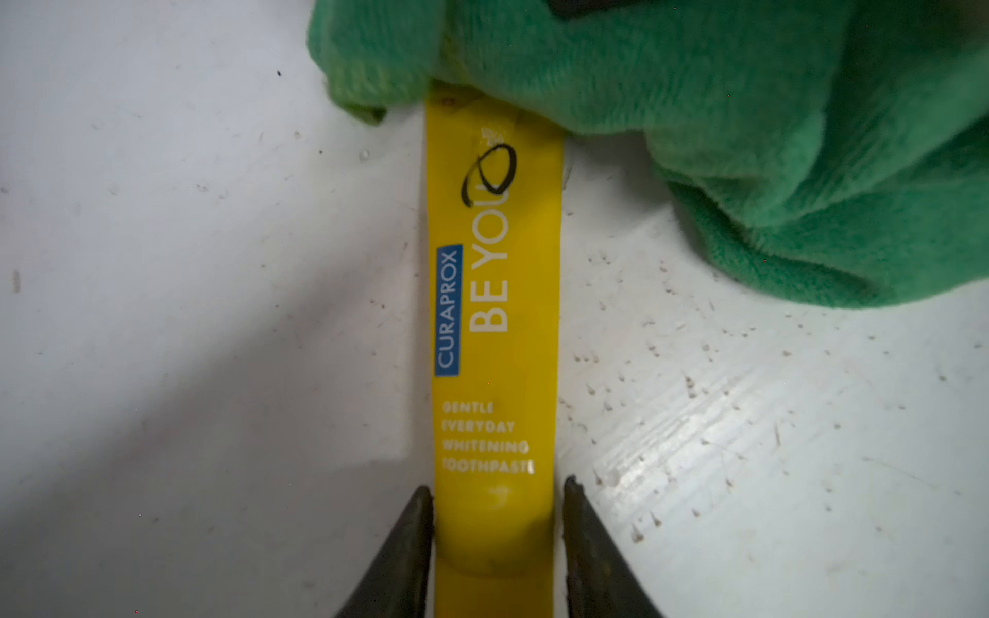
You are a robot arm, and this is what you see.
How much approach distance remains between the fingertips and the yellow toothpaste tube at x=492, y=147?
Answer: 3.9 cm
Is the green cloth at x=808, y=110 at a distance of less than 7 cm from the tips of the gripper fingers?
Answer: Nope
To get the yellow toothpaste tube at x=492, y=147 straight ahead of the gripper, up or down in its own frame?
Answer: Up
